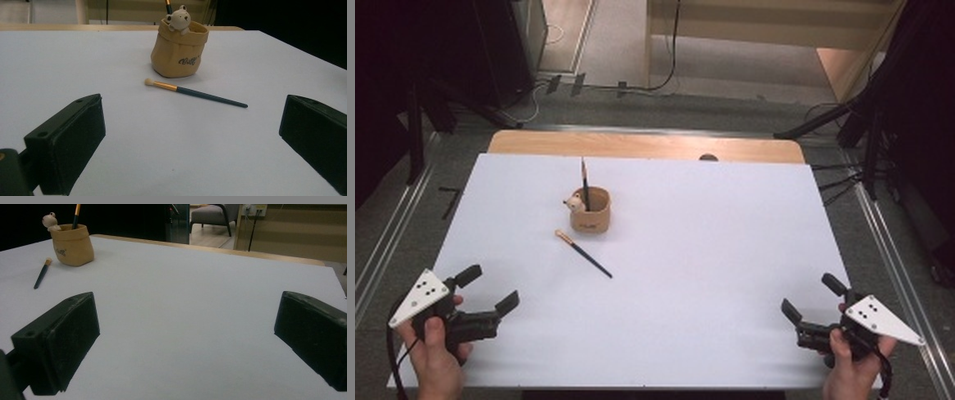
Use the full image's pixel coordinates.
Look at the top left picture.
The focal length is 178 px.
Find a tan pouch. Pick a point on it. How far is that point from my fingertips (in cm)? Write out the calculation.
Where the fingertips would meet: at (189, 101), depth ≈ 11.2 cm
Tan pouch: at (178, 49), depth ≈ 26.0 cm
Ahead = object depth - fingertip depth = 26.0 - 11.2 = 14.8 cm
Right of the fingertips ≈ -0.2 cm
Down from the fingertips ≈ -7.3 cm
Distance = sqrt(ahead^2 + right^2 + down^2) = sqrt(14.8^2 + (-0.2)^2 + (-7.3)^2) = 16.5 cm
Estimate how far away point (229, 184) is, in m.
0.164
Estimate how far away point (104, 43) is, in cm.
34.6
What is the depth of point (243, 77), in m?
0.345
